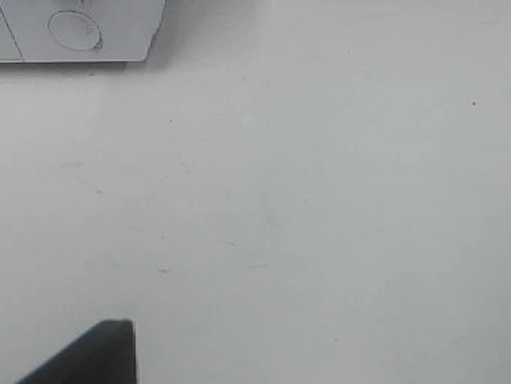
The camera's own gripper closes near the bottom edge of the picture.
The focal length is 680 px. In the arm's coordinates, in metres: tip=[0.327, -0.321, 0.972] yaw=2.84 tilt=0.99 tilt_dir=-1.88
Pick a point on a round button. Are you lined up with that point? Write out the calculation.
Round button: pixel (76, 29)
Going straight down, the gripper lands: below the image
Gap right in the image ~ -0.176 m
Gap up in the image ~ 0.336 m
Image right, in the arm's axes = (cos(yaw), sin(yaw)) = (cos(2.84), sin(2.84)) = (-0.955, 0.297)
Image up, in the arm's axes = (-sin(yaw), cos(yaw)) = (-0.297, -0.955)
Move = gap right * image right + gap up * image up = -0.176 * (-0.955, 0.297) + 0.336 * (-0.297, -0.955) = (0.068, -0.373) m
Goal = tip + move = (0.327, -0.321) + (0.068, -0.373) = (0.395, -0.694) m
Distance to move = sqrt(0.068**2 + (-0.373)**2) = 0.379 m
Lined up (within 0.02 m)? 0.379 >= 0.02, so no
